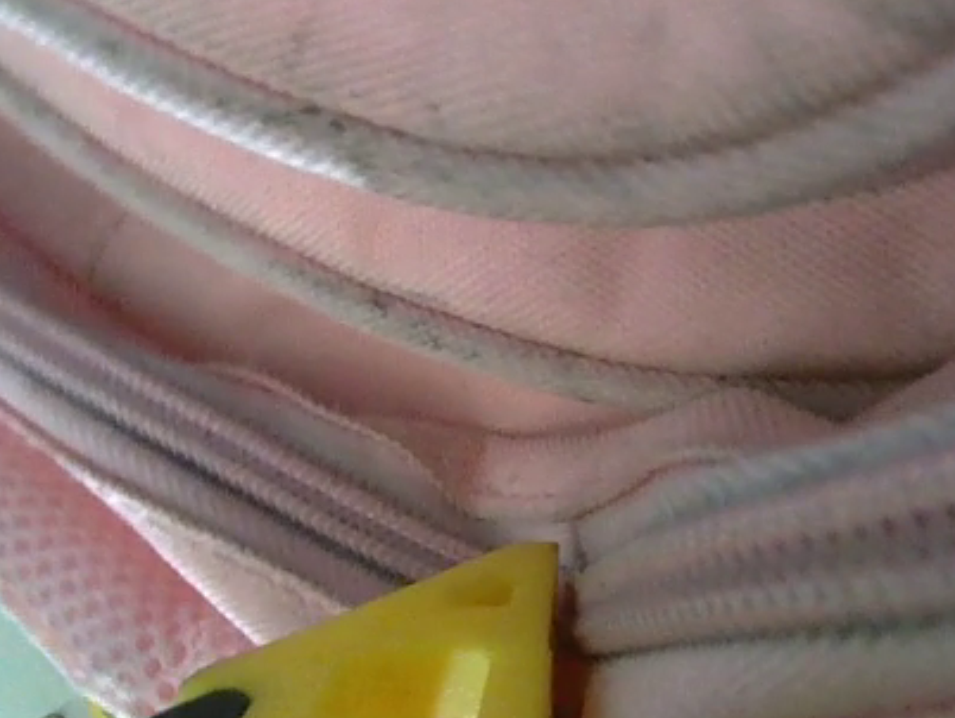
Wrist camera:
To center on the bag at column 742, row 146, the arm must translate right.
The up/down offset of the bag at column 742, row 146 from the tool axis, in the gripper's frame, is 42 mm up.
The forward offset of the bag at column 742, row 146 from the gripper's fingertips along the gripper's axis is 15 mm.
